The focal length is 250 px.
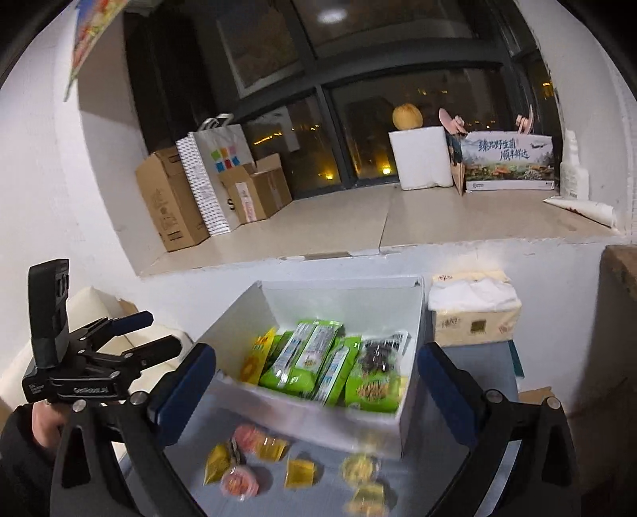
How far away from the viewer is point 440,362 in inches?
3.51

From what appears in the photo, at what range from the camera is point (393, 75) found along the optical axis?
1.990 feet

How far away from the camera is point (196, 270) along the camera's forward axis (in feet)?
1.969

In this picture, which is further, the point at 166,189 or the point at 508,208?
the point at 166,189

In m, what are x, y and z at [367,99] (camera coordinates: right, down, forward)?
(0.191, -0.625, 0.695)

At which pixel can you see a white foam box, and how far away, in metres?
(422,159), 0.585 metres

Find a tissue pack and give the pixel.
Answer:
[473,314]

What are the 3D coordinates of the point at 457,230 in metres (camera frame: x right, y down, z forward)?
(0.249, -0.077, 0.369)

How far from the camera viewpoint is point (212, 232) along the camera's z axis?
0.864 m

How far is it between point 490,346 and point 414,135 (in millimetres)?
561

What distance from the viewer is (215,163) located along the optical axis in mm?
774

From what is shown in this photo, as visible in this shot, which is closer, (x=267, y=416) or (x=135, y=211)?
(x=267, y=416)

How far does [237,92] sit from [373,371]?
1.197m

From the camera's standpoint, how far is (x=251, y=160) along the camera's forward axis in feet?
3.137

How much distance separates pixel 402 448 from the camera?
191 millimetres

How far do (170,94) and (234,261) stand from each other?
3.586 ft

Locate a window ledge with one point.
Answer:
[438,222]

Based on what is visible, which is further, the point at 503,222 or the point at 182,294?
the point at 182,294

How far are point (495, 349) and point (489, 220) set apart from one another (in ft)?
0.770

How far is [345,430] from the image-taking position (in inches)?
7.53

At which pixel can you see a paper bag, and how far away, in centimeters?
(215, 175), 77.0 centimeters
